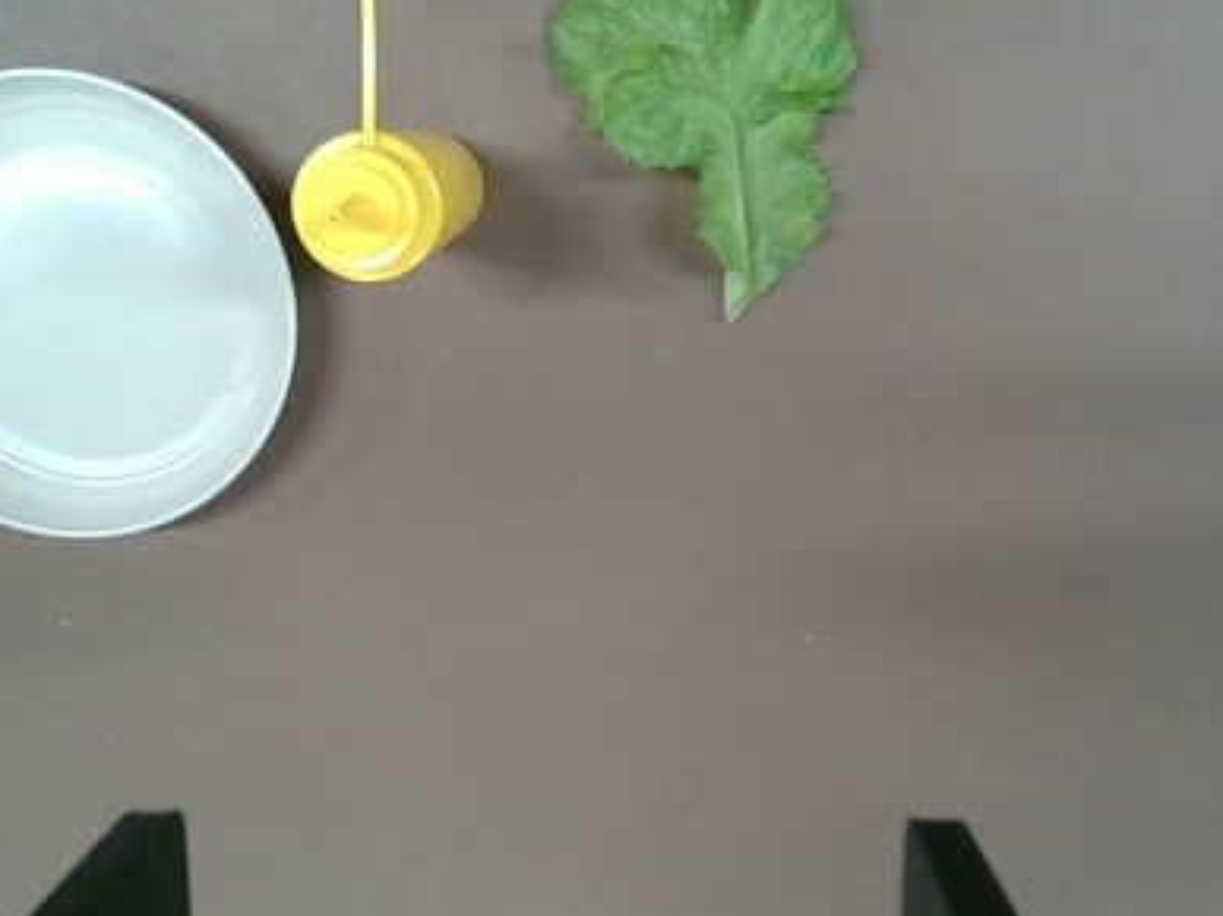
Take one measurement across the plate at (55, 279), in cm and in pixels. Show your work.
Physical span ≈ 19.7 cm
Opposite edges: (60, 71), (60, 535)
Span in pixels = 535 − 71 = 464 px
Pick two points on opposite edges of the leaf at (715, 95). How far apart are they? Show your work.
Physical span ≈ 10.6 cm
Opposite edges: (626, 161), (841, 5)
Span in pixels = √((841 − 626)² + (161 − 5)²) = 266 px
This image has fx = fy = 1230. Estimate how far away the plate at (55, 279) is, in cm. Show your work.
Distance = focal length × physical span ÷ span in pixels = 1230 × 19.7 ÷ 464 = 52.2 cm
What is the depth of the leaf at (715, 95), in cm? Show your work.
Distance = focal length × physical span ÷ span in pixels = 1230 × 10.6 ÷ 266 = 49.0 cm
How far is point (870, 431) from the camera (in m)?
0.546
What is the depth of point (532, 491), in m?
0.552
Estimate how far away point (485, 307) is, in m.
0.535
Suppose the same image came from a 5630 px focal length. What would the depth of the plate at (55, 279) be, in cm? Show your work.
Distance = focal length × physical span ÷ span in pixels = 5630 × 19.7 ÷ 464 = 239.0 cm
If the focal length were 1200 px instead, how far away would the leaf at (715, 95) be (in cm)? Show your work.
Distance = focal length × physical span ÷ span in pixels = 1200 × 10.6 ÷ 266 = 47.8 cm
